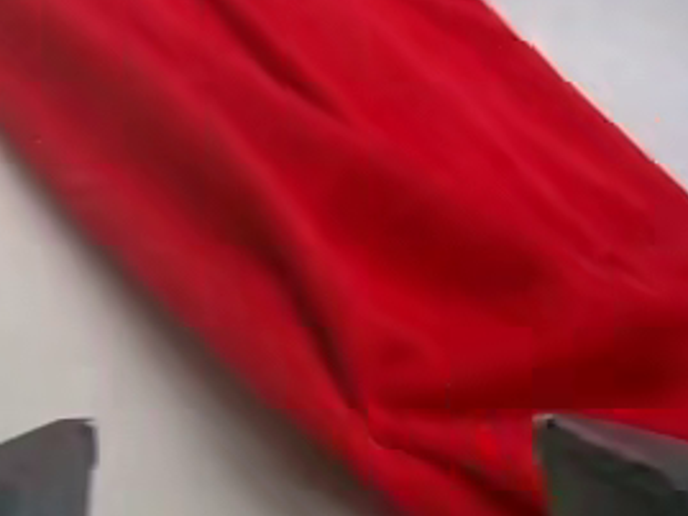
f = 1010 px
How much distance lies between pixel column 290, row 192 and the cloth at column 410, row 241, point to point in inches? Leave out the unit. 0.9
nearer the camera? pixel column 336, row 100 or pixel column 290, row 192 pixel column 290, row 192
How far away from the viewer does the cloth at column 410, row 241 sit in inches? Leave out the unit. 7.0
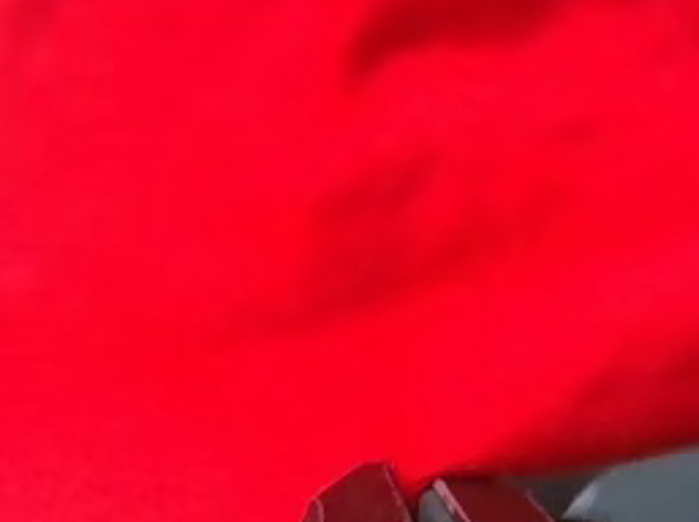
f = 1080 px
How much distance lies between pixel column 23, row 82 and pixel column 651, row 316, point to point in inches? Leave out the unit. 3.0
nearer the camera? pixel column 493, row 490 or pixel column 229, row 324 pixel column 493, row 490
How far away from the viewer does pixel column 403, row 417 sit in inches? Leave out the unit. 3.9
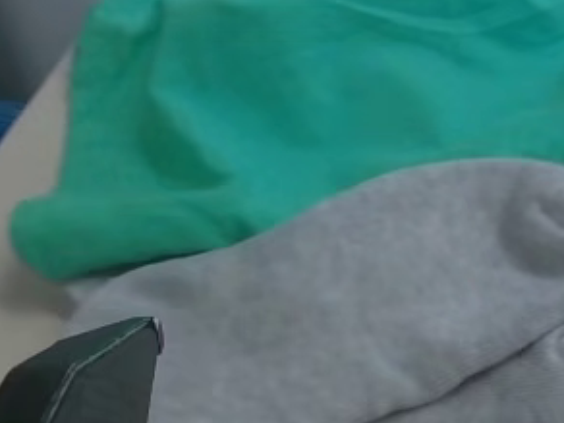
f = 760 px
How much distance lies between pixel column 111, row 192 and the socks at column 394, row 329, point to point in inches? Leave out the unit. 4.8
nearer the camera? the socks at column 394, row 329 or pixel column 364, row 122 socks at column 394, row 329
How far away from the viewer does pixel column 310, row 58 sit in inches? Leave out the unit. 11.4
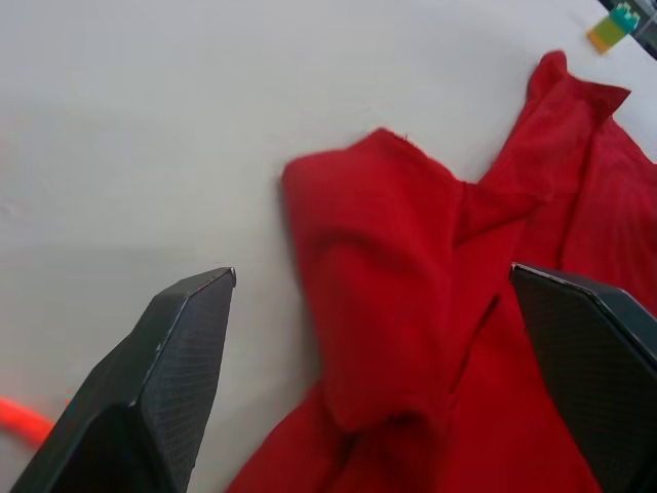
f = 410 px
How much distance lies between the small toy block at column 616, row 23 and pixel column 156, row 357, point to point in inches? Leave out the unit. 22.2
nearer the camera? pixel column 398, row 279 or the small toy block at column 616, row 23 pixel column 398, row 279
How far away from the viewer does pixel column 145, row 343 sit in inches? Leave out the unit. 2.5
